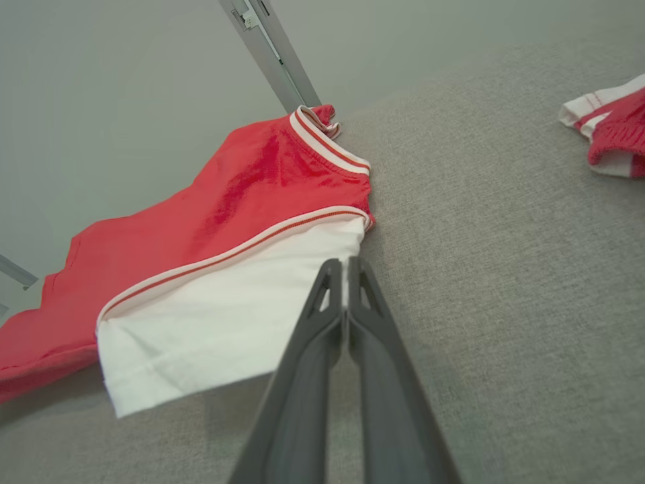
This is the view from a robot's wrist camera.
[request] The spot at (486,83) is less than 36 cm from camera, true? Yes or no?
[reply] Yes
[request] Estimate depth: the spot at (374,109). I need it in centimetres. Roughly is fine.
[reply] 35 cm
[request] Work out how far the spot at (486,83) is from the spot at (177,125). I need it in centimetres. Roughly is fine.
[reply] 62 cm
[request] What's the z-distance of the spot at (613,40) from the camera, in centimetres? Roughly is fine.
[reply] 23 cm
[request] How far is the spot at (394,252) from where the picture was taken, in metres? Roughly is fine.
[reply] 0.19 m
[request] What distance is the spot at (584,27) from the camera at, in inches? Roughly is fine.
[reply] 11 in
